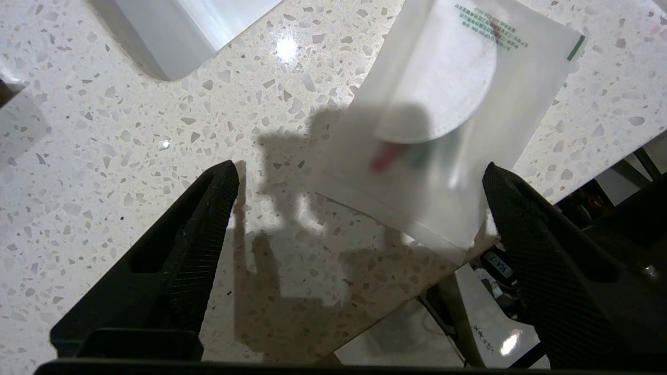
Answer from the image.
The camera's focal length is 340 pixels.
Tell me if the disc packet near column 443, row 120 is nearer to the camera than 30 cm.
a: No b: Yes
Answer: b
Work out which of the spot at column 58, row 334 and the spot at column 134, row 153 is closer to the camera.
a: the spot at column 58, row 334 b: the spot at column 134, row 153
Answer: a
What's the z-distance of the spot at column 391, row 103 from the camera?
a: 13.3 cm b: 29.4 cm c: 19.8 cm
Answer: a
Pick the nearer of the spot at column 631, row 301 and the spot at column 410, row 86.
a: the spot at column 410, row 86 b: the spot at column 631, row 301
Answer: b
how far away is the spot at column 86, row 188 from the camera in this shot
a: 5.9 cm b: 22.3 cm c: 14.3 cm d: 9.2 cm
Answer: c
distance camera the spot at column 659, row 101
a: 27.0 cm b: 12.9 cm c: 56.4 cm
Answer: b
